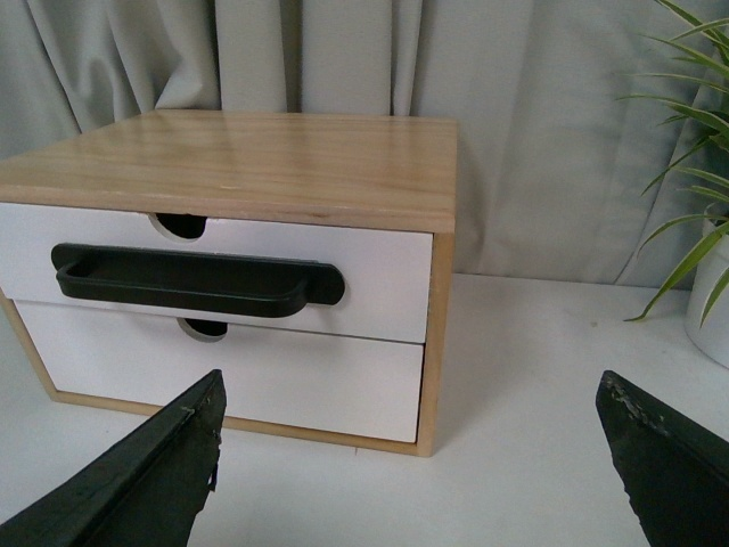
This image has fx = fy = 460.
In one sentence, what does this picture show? It shows a small wooden cabinet with two white drawers on a white surface, seen between my dark gripper fingers.
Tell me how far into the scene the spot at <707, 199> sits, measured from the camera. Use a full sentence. From the lens, the spot at <707, 199> is about 0.474 m away.
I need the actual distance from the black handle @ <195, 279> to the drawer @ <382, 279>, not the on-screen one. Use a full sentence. The 3D distance between the black handle @ <195, 279> and the drawer @ <382, 279> comes to 0.119 m.
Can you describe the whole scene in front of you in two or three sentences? A small wooden cabinet with two white drawer fronts sits on a white surface, with a black handle across the upper drawer. Behind it hangs a pale grey curtain, and a leafy green plant in a white pot is partly visible on the right. The two dark fingers of my gripper reach in from the bottom corners.
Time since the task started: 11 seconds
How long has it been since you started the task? It has been 11 seconds since I started the task.
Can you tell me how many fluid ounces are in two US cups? Two US cups hold 16 US fluid ounces.
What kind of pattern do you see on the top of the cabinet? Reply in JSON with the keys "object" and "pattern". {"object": "cabinet top", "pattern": "wood grain"}
